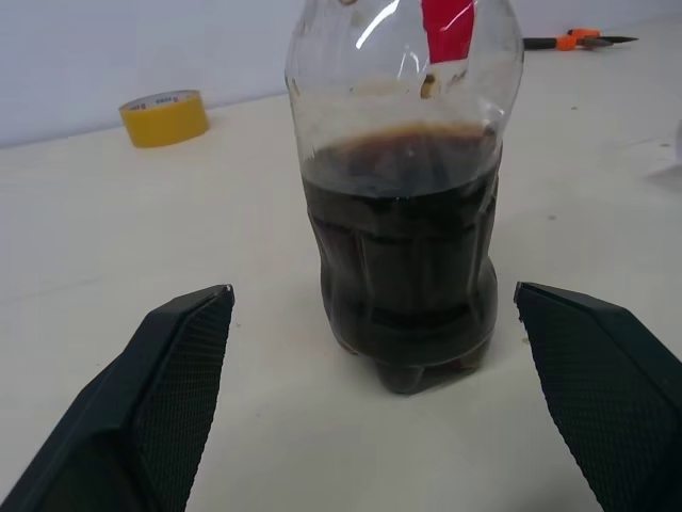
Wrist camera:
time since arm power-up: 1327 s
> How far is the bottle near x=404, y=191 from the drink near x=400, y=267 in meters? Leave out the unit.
0.025
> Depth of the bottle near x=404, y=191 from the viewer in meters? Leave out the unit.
0.109
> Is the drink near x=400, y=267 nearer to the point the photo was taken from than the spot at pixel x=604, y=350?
No
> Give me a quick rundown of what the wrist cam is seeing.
A clear plastic bottle partly filled with dark liquid stands on a pale surface, between two dark gripper fingers. Behind it are a roll of yellow tape and, off to the right, some slim items with orange and black parts.
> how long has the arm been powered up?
1327 s
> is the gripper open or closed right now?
It's open, with the two fingers well apart.
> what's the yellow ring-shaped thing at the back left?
A roll of tape
